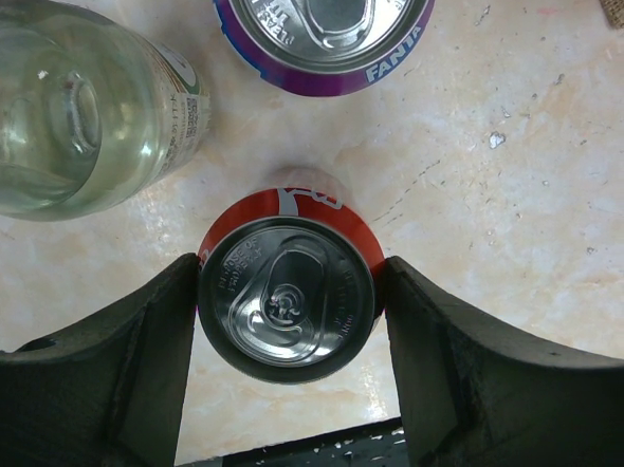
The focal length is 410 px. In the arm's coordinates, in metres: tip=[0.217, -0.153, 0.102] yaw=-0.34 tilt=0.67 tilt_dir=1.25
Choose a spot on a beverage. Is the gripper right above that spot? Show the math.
Beverage: at (72, 112)
Where the gripper would land: (293, 267)
Error right in the image ≈ -0.052 m
Error up in the image ≈ 0.053 m
Image right, in the arm's axes = (cos(yaw), sin(yaw)) = (cos(-0.34), sin(-0.34)) = (0.943, -0.333)
Image up, in the arm's axes = (-sin(yaw), cos(yaw)) = (0.333, 0.943)
Move = error right × image right + error up × image up = -0.052 × (0.943, -0.333) + 0.053 × (0.333, 0.943) = (-0.031, 0.067) m
New position = tip + move = (0.217, -0.153) + (-0.031, 0.067) = (0.186, -0.086) m
Distance to move = √((-0.031)² + 0.067²) = 0.074 m
Lined up (within 0.02 m)? 0.074 ≥ 0.02, so no
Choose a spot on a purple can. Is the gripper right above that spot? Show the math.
Purple can: at (324, 27)
Where the gripper would land: (293, 267)
Error right in the image ≈ 0.009 m
Error up in the image ≈ 0.074 m
Image right, in the arm's axes = (cos(yaw), sin(yaw)) = (cos(-0.34), sin(-0.34)) = (0.943, -0.333)
Image up, in the arm's axes = (-sin(yaw), cos(yaw)) = (0.333, 0.943)
Move = error right × image right + error up × image up = 0.009 × (0.943, -0.333) + 0.074 × (0.333, 0.943) = (0.033, 0.067) m
New position = tip + move = (0.217, -0.153) + (0.033, 0.067) = (0.250, -0.086) m
Distance to move = √(0.033² + 0.067²) = 0.075 m
Lined up (within 0.02 m)? 0.075 ≥ 0.02, so no
